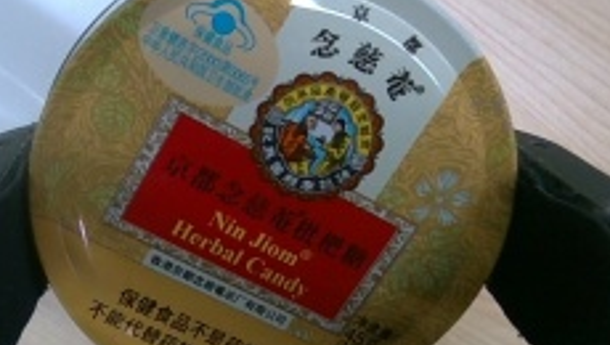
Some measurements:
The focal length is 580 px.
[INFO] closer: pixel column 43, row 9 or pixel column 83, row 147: Pixel column 83, row 147
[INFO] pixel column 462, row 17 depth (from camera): 24.8 cm
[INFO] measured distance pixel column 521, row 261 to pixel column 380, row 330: 2.3 cm
